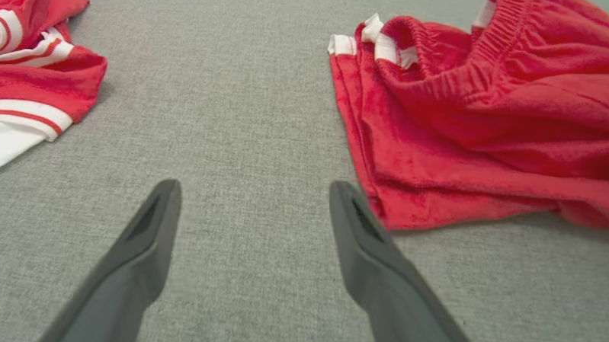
Q: What depth would a depth sensor at the camera report for point [74, 171] in inches? Number only.
A: 6.8
Q: Point [604, 68] and point [114, 259]: distance in inches? Number only.
A: 9.5
Q: Looking at this photo, what's the depth of point [487, 170] in inches? Number only.
A: 7.4
Q: How distant is point [66, 148] from point [487, 170] in inches? Number only.
A: 8.3
Q: Please identify which of point [114, 259] and point [371, 84] is nearest the camera.
A: point [114, 259]
Q: What's the distance to point [568, 93] from the camera position in inches? Number only.
A: 6.8
